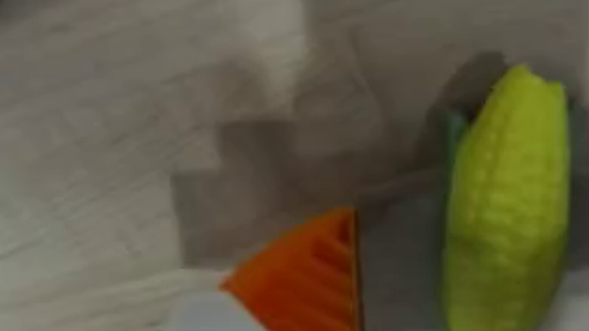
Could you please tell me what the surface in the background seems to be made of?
It seems to be made of wood or a wood-look material, judging by its pale grain.
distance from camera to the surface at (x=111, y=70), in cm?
About 19.1cm
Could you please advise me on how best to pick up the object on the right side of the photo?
Please grip it gently across its narrower width, near the middle of its length, so that it stays balanced.
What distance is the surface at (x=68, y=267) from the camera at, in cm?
About 21.2cm
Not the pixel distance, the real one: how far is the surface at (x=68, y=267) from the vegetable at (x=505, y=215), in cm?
About 13.0cm
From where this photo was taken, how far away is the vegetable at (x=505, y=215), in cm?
About 17.5cm
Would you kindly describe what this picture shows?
A slightly blurry close view shows a yellow ear of corn, possibly a toy, on the right and an orange ribbed piece, likely part of the gripper, at the bottom, over a pale surface with shadows on it.
